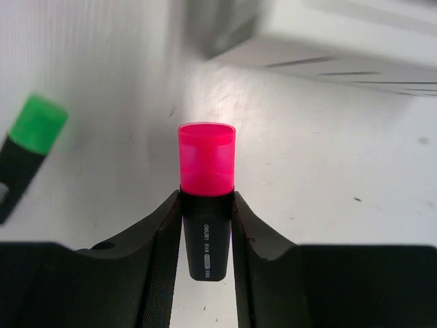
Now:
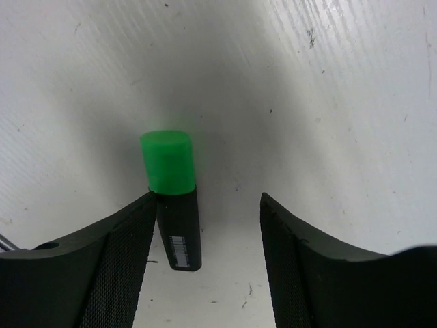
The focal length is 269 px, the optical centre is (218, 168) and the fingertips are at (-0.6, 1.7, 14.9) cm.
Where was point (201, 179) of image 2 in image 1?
[52, 154]
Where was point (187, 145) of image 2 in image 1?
[62, 122]
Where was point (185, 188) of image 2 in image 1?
[37, 149]
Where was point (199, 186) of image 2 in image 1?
[49, 156]
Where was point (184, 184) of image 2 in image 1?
[40, 146]
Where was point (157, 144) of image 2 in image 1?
[41, 107]
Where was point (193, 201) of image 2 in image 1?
[36, 163]
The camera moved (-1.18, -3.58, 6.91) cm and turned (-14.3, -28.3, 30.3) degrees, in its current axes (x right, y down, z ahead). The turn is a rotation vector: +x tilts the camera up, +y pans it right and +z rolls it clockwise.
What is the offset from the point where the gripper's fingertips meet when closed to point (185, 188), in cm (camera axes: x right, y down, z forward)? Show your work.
Match in image 1: (37, 149)
Lens distortion: small
Without the rotation = (37, 149) rotated by (14.3, 28.3, -30.3) degrees = (182, 139)
Shift in y = 139 − 188 = -49 px
Pixels from centre = 139 − 168 = -29 px
Depth = (focal length × move down − pixels from centre × move ahead) ÷ shift = (269 × (-3.58) − (-29) × 6.91) ÷ (-49) = (-963.02 − (-200.39)) ÷ (-49) = -762.63 ÷ (-49) = 15.6 cm
Right of the camera = (x − centre x) × depth ÷ focal length = (185 − 218) × 15.6 ÷ 269 = -1.9 cm
Down from the camera = (y − centre y) × depth ÷ focal length = (188 − 168) × 15.6 ÷ 269 = 1.2 cm
Offset = (right, down, depth) − fingertips = (-1.9, 1.2, 15.6) − (-0.6, 1.7, 14.9) = (-1.3, -0.5, 0.7) cm
Between the fingers? maybe
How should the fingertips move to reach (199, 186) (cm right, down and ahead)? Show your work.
Match in image 1: (49, 156)
Lens distortion: small
Without the rotation = (49, 156) rotated by (14.3, 28.3, -30.3) degrees = (192, 140)
Shift in y = 140 − 186 = -46 px
Pixels from centre = 140 − 168 = -28 px
Depth = (focal length × move down − pixels from centre × move ahead) ÷ shift = (269 × (-3.58) − (-28) × 6.91) ÷ (-46) = (-963.02 − (-193.48)) ÷ (-46) = -769.54 ÷ (-46) = 16.7 cm
Right of the camera = (x − centre x) × depth ÷ focal length = (199 − 218) × 16.7 ÷ 269 = -1.2 cm
Down from the camera = (y − centre y) × depth ÷ focal length = (186 − 168) × 16.7 ÷ 269 = 1.1 cm
Offset = (right, down, depth) − fingertips = (-1.2, 1.1, 16.7) − (-0.6, 1.7, 14.9) = (-0.6, -0.6, 1.8) cm
Between the fingers? no
